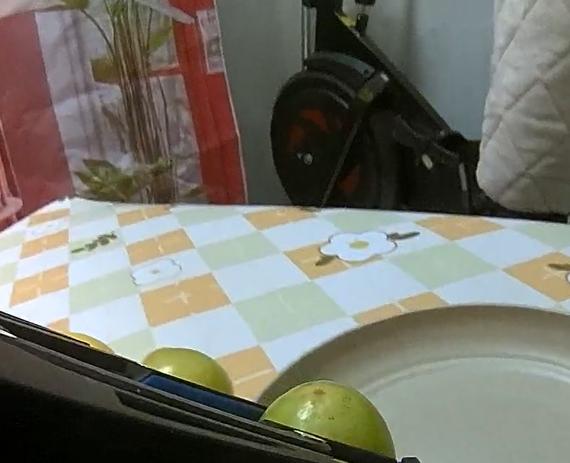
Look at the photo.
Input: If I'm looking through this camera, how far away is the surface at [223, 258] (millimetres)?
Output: 413 mm
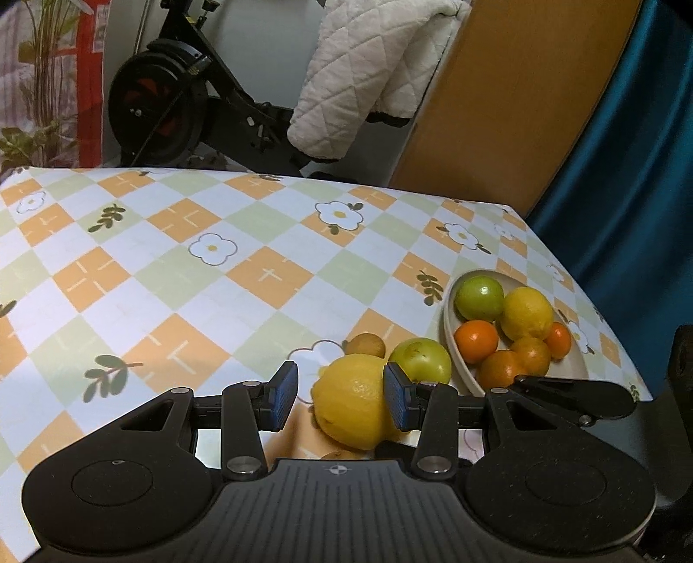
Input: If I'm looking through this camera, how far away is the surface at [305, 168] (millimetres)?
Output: 1164 mm
